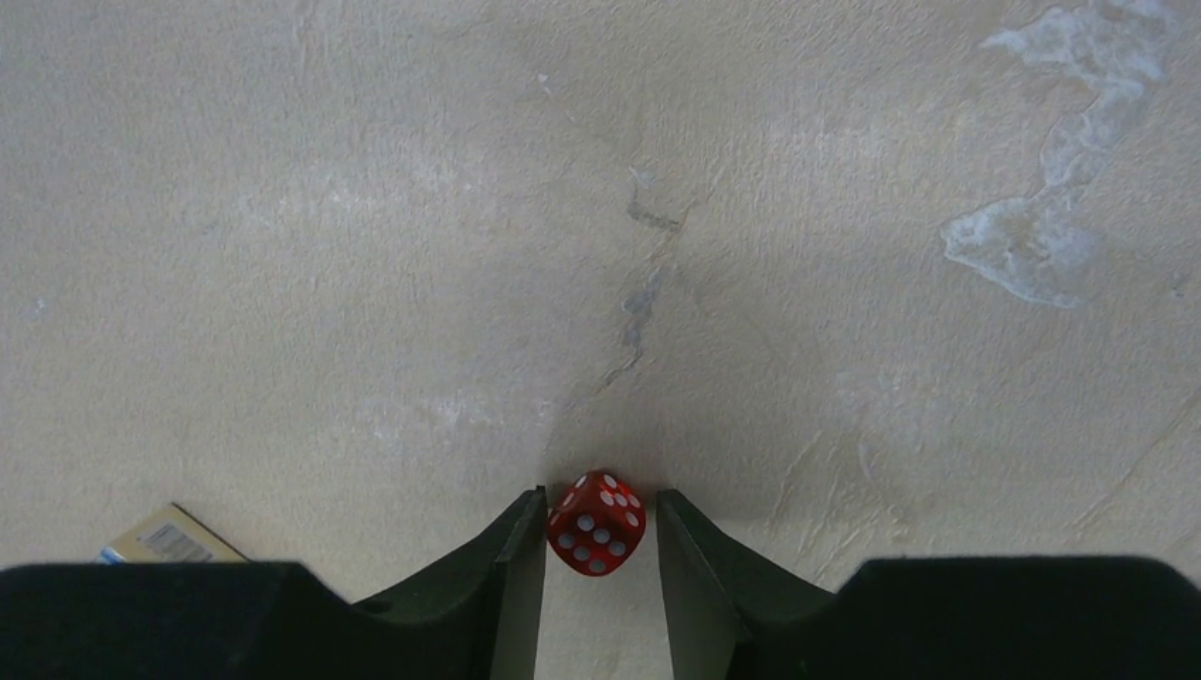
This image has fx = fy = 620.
Operator: Find the true width of the red die at [598, 516]. Tell me briefly.
Robot: Looks like 2.0 cm.
Operator: What's the distance from my viewpoint to the red die at [598, 516]? Tell me briefly.
Robot: 14.3 cm from the camera.
